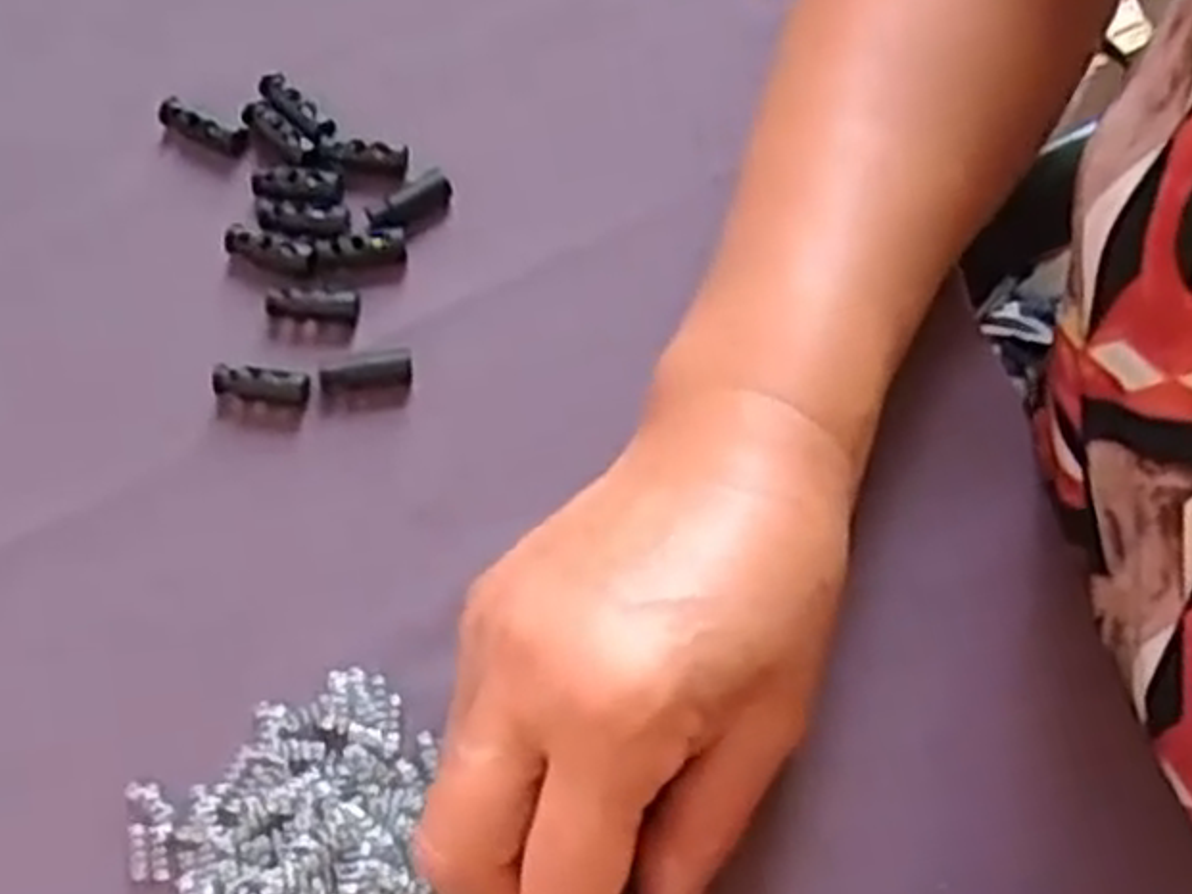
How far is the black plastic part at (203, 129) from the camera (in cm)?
39.2
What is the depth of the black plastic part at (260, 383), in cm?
37.1
